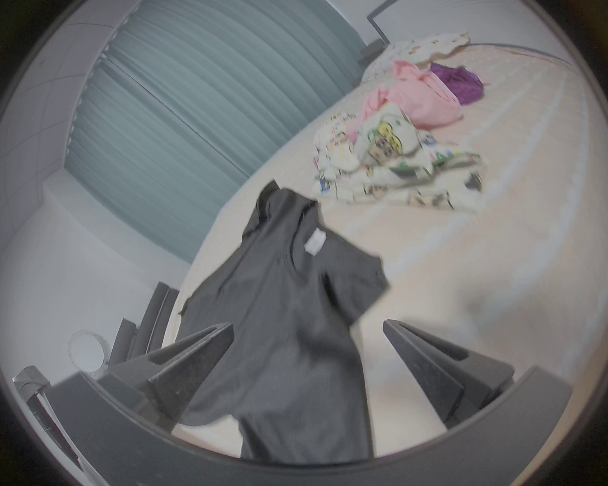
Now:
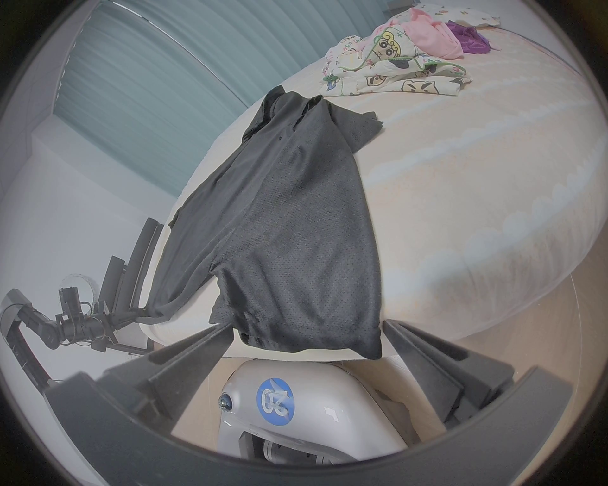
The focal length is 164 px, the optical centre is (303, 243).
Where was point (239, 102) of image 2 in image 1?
[238, 171]
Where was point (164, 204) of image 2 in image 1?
[174, 268]
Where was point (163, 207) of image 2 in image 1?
[173, 270]
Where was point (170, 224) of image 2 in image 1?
[180, 313]
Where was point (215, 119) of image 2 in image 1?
[218, 188]
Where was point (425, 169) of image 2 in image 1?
hidden
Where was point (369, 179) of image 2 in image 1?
[373, 371]
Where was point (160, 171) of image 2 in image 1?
[170, 237]
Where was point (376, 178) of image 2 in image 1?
[379, 372]
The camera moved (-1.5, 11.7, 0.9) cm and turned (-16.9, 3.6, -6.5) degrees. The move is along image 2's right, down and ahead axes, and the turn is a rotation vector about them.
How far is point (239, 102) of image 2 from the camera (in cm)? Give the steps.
Match in image 1: (238, 171)
Lens distortion: too large to triangulate
Depth by eye ≈ 115.6 cm
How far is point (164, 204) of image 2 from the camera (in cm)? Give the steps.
Match in image 1: (174, 268)
Lens distortion: too large to triangulate
Depth by eye ≈ 181.1 cm
